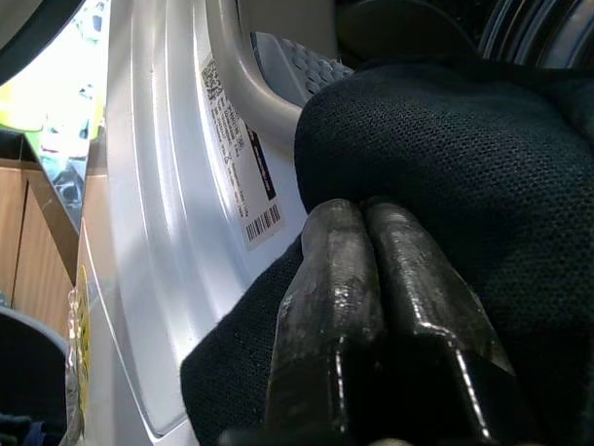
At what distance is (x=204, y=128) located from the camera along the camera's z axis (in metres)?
0.19

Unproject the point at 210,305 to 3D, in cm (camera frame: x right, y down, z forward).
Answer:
(-3.3, 3.2, 15.0)

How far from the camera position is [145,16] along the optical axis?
0.23 m

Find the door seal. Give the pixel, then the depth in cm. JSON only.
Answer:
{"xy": [240, 76], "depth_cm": 16.1}

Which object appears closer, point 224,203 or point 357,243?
point 357,243

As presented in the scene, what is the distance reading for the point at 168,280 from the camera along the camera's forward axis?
16.5 centimetres

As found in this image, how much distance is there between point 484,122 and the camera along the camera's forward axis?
83mm

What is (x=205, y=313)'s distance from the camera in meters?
0.15

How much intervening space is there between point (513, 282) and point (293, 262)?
0.167 feet

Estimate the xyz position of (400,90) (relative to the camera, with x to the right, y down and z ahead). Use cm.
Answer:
(2.7, -3.5, 10.1)

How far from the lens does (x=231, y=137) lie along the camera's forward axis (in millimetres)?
171

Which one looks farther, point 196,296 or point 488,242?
point 196,296

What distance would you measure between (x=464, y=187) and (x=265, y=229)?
0.08m

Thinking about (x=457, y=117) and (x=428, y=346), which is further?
(x=457, y=117)

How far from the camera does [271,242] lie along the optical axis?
0.460 ft

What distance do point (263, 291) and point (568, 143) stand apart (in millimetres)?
79

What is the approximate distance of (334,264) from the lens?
65mm

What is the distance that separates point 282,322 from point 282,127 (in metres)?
0.08
